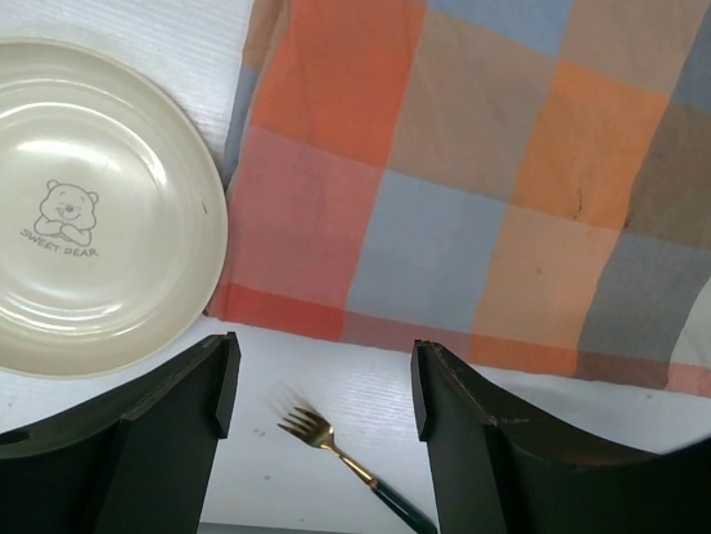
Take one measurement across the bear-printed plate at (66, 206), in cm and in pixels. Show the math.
True size ≈ 20.3 cm
Edge pixels: (79, 48), (79, 376)
Apparent size = 376 - 48 = 328 px
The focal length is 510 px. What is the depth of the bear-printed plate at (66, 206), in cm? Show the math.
Depth = focal length * true size / apparent size = 510 * 20.3 / 328 = 31.6 cm
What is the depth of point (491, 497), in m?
0.08
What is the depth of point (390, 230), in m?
0.36
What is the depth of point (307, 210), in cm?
34.3
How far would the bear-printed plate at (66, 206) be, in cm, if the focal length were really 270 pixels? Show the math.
Depth = focal length * true size / apparent size = 270 * 20.3 / 328 = 16.7 cm
